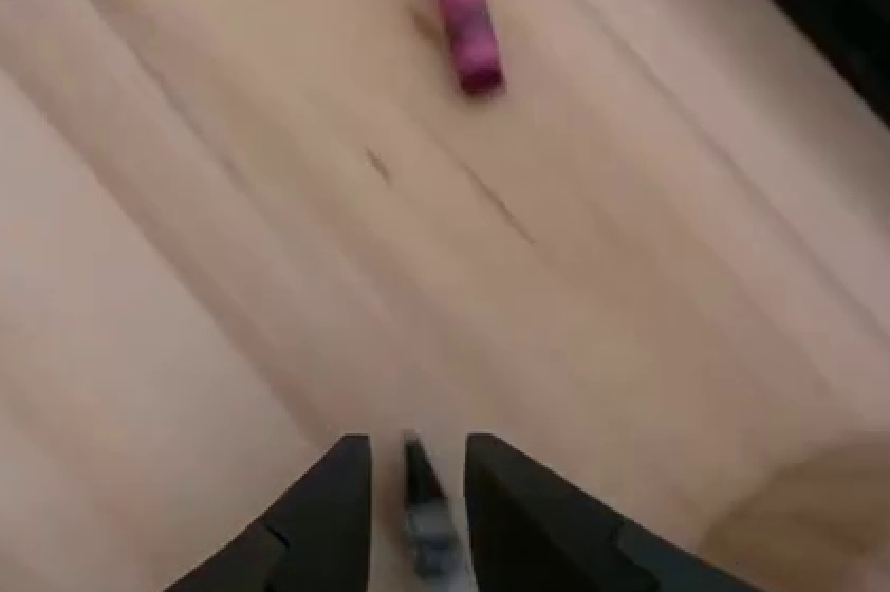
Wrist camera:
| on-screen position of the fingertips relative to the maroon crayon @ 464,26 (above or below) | below |
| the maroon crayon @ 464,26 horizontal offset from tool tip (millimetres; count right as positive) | 8 |
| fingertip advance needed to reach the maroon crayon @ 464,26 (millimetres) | 42 |
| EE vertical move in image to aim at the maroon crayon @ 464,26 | up |
